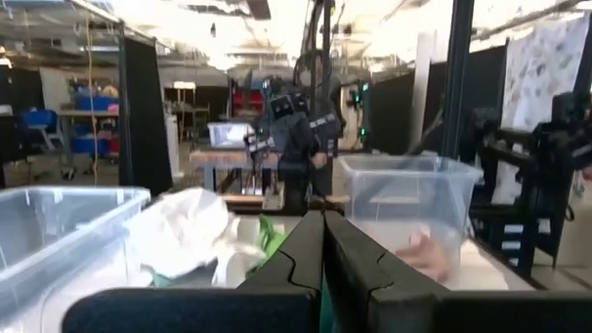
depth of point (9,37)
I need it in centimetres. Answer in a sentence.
Looking through the camera, point (9,37) is about 422.5 cm away.

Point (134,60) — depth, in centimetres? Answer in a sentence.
Point (134,60) appears at a camera distance of 319.0 cm.

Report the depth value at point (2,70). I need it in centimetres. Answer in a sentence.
From where the picture was taken, point (2,70) is about 373.3 cm away.

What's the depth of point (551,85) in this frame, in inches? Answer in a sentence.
In camera coordinates, point (551,85) has a depth of 95.4 in.

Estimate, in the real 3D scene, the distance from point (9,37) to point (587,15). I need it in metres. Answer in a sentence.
Point (9,37) and point (587,15) are 6.224 m apart.

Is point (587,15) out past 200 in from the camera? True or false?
false

